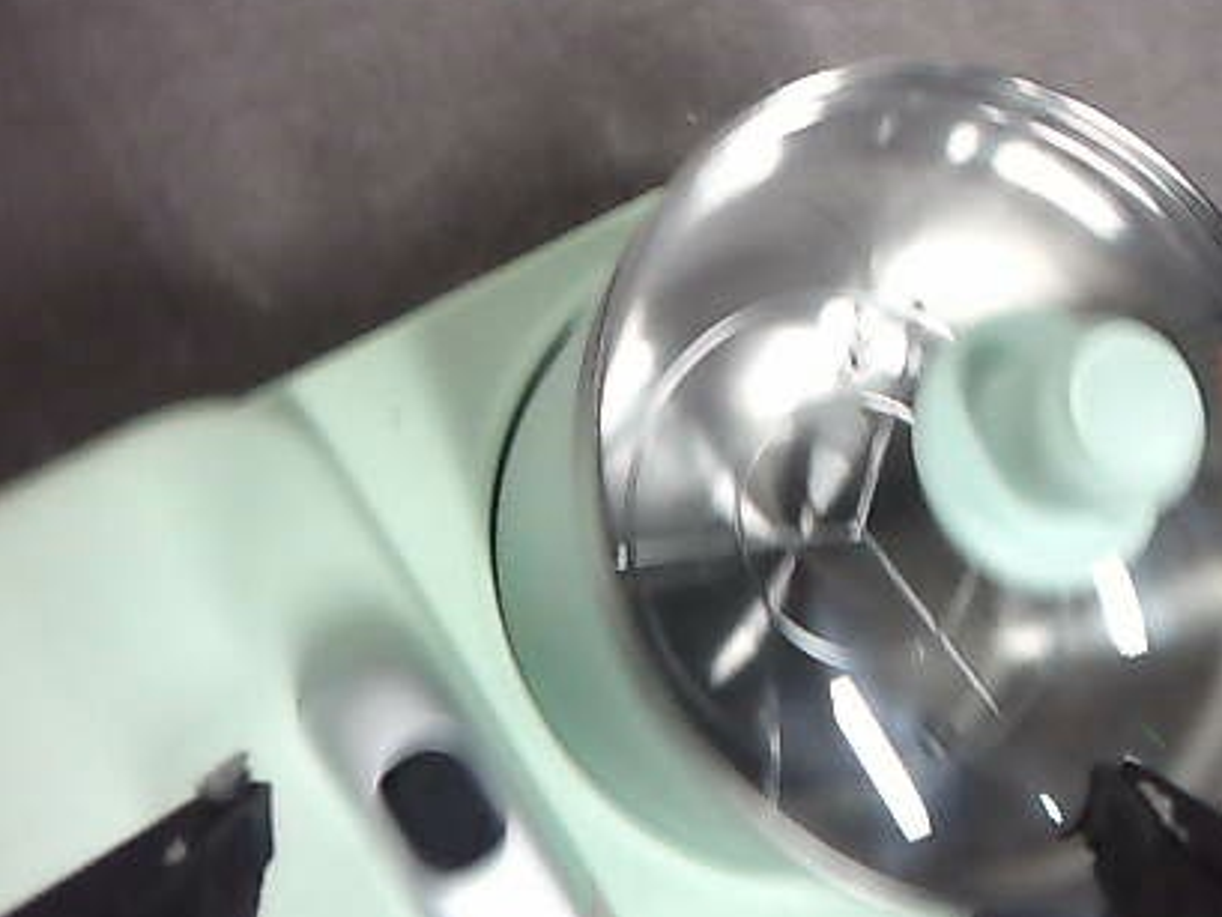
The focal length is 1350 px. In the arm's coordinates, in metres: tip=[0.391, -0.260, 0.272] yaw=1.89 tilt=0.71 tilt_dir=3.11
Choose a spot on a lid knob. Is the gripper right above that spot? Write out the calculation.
Lid knob: pixel (1059, 422)
Going straight down, the gripper lands at: (505, 857)
Gap right in the picture ≈ 0.077 m
Gap up in the picture ≈ 0.064 m
Picture right, in the arm's axes = (cos(yaw), sin(yaw)) = (cos(1.89), sin(1.89)) = (-0.314, 0.949)
Picture up, in the arm's axes = (-sin(yaw), cos(yaw)) = (-0.949, -0.314)
Move = gap right × picture right + gap up × picture up = 0.077 × (-0.314, 0.949) + 0.064 × (-0.949, -0.314) = (-0.085, 0.053) m
Target = tip + move = (0.391, -0.260) + (-0.085, 0.053) = (0.306, -0.207) m
Length of the move = √((-0.085)² + 0.053²) = 0.100 m
Lined up (within 0.02 m)? 0.100 ≥ 0.02, so no
